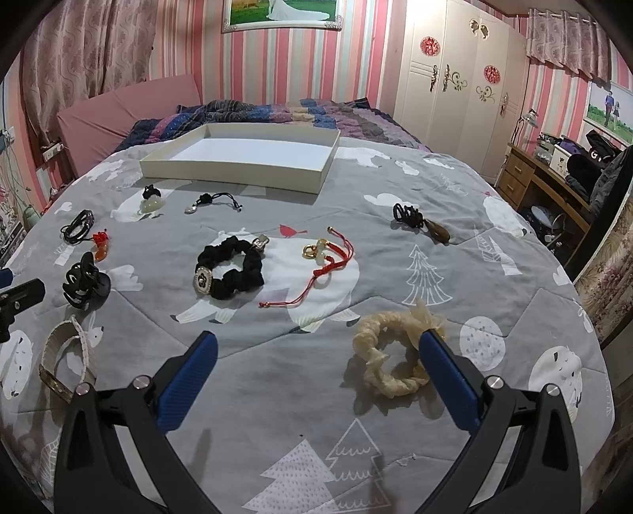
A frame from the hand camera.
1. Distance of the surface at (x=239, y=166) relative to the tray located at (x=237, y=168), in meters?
Around 0.005 meters
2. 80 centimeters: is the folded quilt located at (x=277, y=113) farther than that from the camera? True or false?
True
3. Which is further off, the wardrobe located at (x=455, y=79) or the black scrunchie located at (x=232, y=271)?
The wardrobe
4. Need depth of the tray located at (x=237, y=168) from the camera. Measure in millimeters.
Around 311 millimeters
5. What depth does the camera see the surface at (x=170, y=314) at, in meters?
Around 0.172 meters
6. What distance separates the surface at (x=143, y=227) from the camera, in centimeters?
Around 24.9 centimeters
